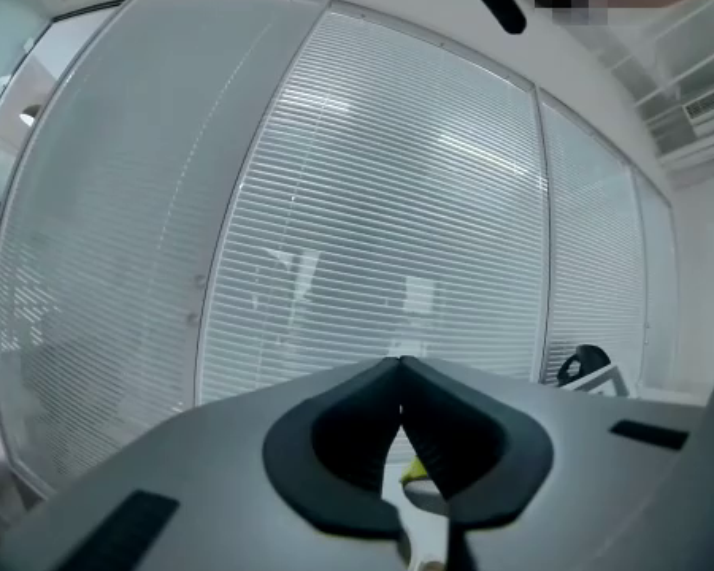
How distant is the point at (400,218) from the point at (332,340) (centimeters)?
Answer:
37.8 cm.
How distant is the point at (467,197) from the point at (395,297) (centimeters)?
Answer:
40.6 cm.
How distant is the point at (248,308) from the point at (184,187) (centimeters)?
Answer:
35.8 cm.
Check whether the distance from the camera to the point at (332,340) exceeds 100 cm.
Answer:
No.
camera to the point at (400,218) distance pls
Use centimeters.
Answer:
64.7 cm.
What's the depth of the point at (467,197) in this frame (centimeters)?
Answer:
68.4 cm.
